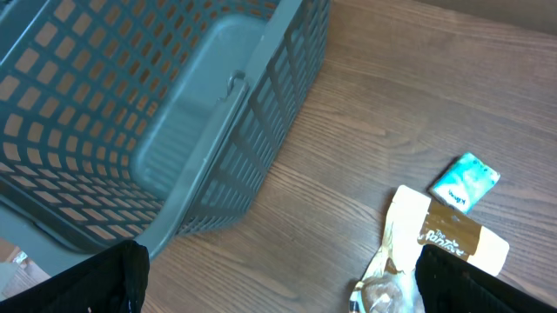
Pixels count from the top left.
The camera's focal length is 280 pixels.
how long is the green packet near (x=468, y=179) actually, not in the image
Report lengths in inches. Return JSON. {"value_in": 3.0}
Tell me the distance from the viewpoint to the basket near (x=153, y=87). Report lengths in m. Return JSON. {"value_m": 0.468}
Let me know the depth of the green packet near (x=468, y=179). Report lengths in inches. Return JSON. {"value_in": 14.9}
